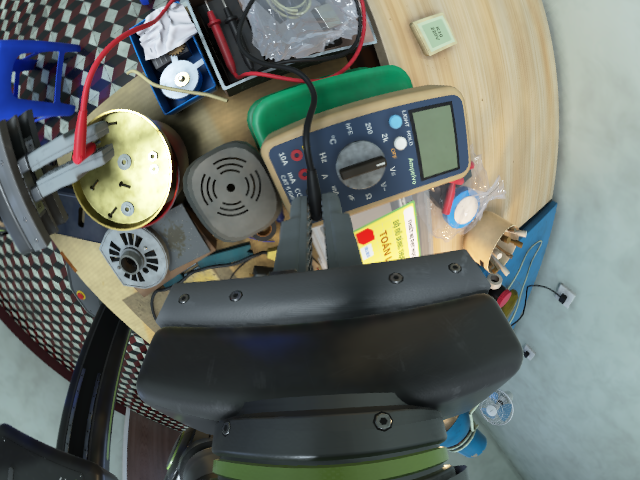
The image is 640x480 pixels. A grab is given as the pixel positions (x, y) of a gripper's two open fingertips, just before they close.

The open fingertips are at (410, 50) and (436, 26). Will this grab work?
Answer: No

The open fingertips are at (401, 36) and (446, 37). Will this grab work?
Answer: No

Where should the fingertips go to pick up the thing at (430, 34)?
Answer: [[420, 11], [442, 56]]

